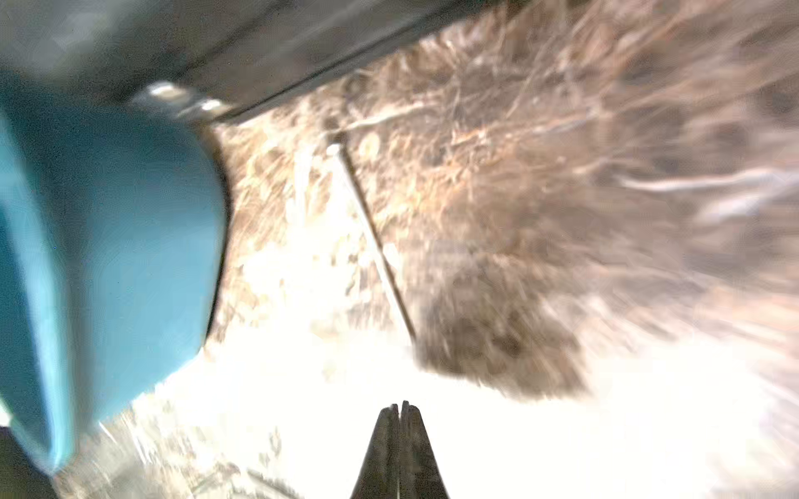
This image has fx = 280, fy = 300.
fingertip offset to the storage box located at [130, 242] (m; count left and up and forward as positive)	[0.09, 0.05, 0.02]
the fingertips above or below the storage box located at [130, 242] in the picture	below
